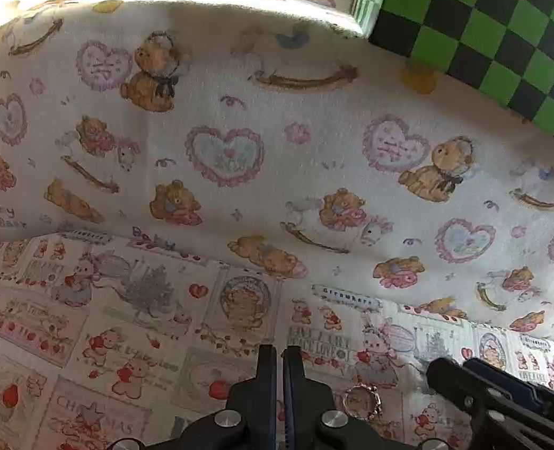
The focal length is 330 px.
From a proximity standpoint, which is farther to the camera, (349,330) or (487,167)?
(349,330)

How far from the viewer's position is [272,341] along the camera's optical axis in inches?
6.12

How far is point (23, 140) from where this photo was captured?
14.1cm

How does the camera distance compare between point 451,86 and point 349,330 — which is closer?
point 451,86

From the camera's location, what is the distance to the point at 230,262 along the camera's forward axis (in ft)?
0.618

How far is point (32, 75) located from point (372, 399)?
0.239 m

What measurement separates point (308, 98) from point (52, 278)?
170 millimetres

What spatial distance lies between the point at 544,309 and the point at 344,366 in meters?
0.168

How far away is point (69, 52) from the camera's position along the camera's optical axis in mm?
112

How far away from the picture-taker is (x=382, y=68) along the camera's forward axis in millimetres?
108

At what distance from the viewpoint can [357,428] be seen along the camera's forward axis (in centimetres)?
6.9

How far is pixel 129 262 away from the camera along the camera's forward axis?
17.6 centimetres

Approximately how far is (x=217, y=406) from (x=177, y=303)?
0.059 m

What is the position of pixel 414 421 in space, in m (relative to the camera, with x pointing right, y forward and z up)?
(0.072, 0.135, -0.099)

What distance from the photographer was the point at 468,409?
0.377 feet

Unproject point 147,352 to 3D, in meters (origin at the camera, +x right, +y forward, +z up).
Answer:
(-0.062, 0.137, -0.059)

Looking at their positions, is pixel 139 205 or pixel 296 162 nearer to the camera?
pixel 296 162
